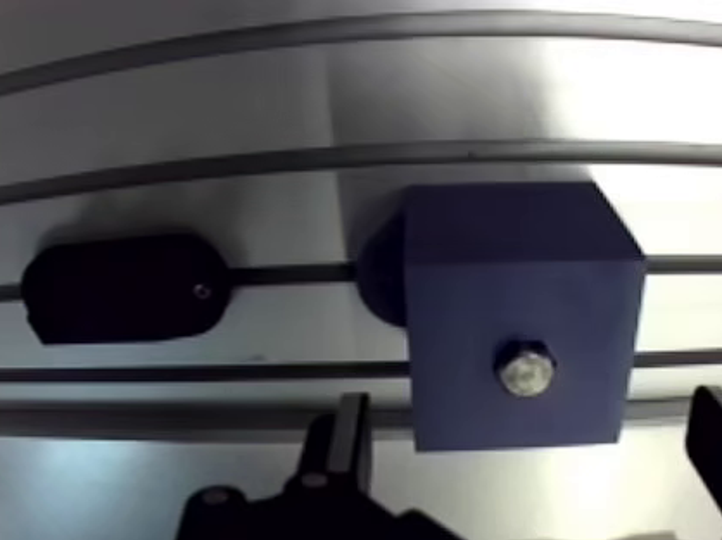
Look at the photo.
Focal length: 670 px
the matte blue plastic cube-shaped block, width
7 centimeters.
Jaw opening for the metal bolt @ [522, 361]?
2 centimeters.
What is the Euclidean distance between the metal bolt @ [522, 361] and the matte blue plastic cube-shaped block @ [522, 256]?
3 centimeters.
